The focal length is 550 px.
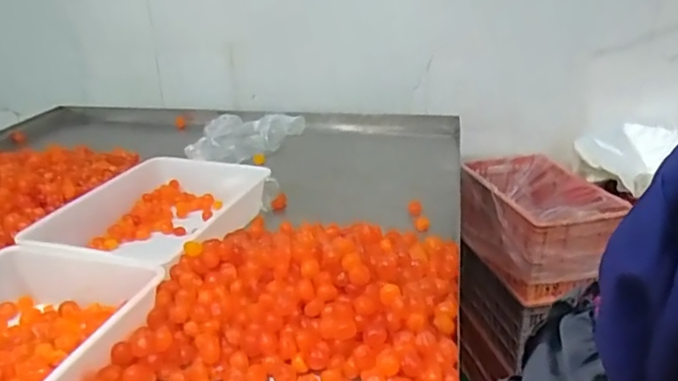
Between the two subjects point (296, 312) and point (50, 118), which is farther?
point (50, 118)

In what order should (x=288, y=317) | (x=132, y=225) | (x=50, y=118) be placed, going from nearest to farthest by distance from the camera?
(x=288, y=317) < (x=132, y=225) < (x=50, y=118)

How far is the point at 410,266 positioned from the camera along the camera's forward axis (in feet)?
2.991

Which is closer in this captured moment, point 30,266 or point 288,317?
point 288,317

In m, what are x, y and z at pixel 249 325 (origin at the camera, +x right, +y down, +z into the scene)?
(-0.127, 0.192, 0.786)

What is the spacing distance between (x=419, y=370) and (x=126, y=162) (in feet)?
3.323

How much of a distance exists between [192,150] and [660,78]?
4.262 feet

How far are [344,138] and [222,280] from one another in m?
0.873

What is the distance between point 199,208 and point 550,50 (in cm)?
108.2

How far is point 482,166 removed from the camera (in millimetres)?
1736

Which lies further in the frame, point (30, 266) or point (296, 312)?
point (30, 266)

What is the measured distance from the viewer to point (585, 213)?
138.0 cm

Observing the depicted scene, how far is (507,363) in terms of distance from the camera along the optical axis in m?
1.671

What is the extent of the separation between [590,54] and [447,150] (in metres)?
0.505

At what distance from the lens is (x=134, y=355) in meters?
0.737

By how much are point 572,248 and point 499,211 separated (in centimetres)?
19.9

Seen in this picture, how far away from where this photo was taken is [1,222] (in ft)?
3.440

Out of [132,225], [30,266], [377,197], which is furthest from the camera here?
[377,197]

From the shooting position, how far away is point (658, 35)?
1533mm

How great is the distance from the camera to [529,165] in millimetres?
1743

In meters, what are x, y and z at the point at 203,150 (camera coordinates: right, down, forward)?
(-0.315, -0.092, 1.280)

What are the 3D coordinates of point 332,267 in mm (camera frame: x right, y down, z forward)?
(-9, 118, 839)

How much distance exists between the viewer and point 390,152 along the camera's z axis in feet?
5.142
